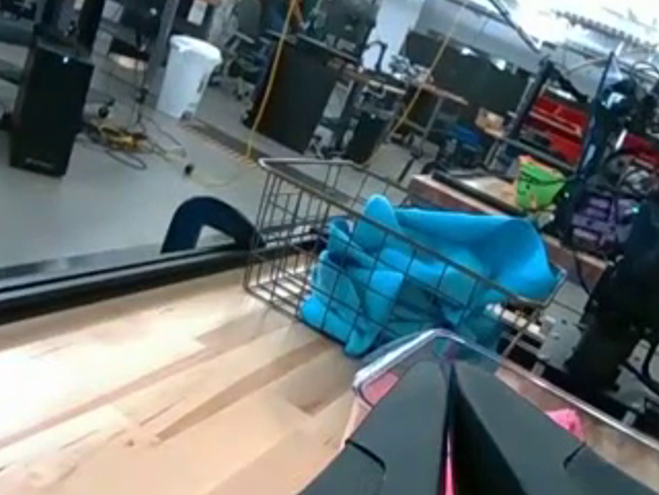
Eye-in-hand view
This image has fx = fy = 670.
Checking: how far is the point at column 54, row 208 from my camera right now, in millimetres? It's roughly 2999 mm from the lens.
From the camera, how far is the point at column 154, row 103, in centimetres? Roughly 549.7 cm.
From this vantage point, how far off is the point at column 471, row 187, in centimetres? The depth is 198.6 cm.
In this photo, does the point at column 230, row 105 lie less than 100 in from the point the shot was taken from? No
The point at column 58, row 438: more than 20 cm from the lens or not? Yes
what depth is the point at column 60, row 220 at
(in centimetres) Around 291.0 cm.
